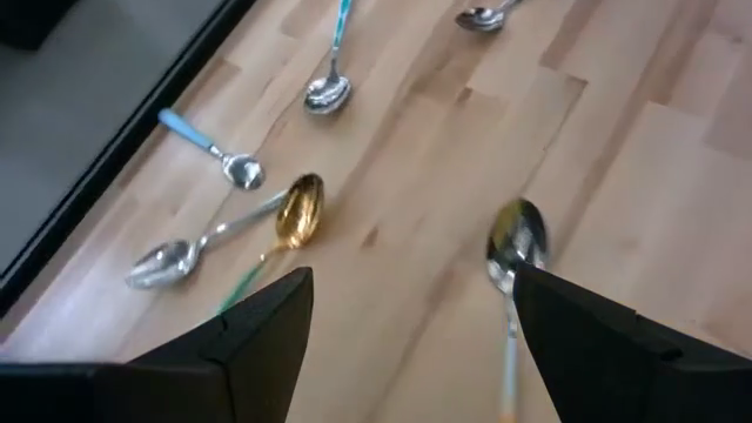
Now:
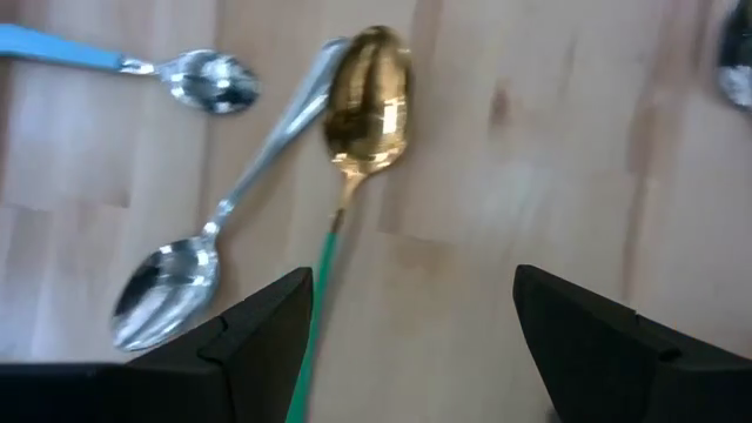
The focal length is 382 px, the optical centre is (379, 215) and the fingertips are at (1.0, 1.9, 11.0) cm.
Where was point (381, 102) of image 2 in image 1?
[300, 214]
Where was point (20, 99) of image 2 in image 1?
[162, 146]
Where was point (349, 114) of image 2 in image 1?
[283, 214]
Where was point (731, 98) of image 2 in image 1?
[495, 282]
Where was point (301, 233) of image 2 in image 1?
[242, 262]
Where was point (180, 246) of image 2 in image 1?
[183, 243]
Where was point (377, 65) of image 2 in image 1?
[302, 196]
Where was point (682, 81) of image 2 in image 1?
[476, 261]
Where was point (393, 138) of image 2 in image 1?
[300, 233]
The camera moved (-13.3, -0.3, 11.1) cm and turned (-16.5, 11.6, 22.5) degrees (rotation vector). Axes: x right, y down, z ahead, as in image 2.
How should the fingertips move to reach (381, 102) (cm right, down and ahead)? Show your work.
Match in image 1: (300, 214)
Lens distortion: small
Without the rotation = (300, 214) rotated by (16.5, -11.6, -22.5) degrees = (196, 150)
Disparity in x = 196 - 381 = -185 px
Pixels from centre = 196 - 379 = -183 px
Depth = (focal length * move right - pixels from centre * move ahead) / disparity = (382 * (-13.3) - (-183) * 11.1) / (-185) = (-5080.6 - (-2031.3)) / (-185) = -3049.3 / (-185) = 16.5 cm
Right of the camera = (x - centre x) * depth / focal length = (381 - 379) * 16.5 / 382 = 0.1 cm
Down from the camera = (y - centre y) * depth / focal length = (102 - 215) * 16.5 / 382 = -4.9 cm
Offset = (right, down, depth) - fingertips = (0.1, -4.9, 16.5) - (1.0, 1.9, 11.0) = (-0.9, -6.8, 5.5) cm
Is that point where the fingertips would close? no
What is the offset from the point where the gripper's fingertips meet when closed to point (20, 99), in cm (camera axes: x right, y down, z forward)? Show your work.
Match in image 1: (162, 146)
Lens distortion: small
Without the rotation = (162, 146) rotated by (16.5, -11.6, -22.5) degrees = (-13, 136)
Disparity in y = 136 - 99 = 37 px
Pixels from centre = 136 - 215 = -79 px
Depth = (focal length * move down - pixels from centre * move ahead) / disparity = (382 * (-0.3) - (-79) * 11.1) / 37 = (-114.6 - (-876.9)) / 37 = 762.3 / 37 = 20.6 cm
Right of the camera ≈ -19.6 cm
Down from the camera ≈ -6.3 cm
Offset = (right, down, depth) - fingertips = (-19.6, -6.3, 20.6) - (1.0, 1.9, 11.0) = (-20.6, -8.2, 9.6) cm
Is that point where the fingertips would close? no
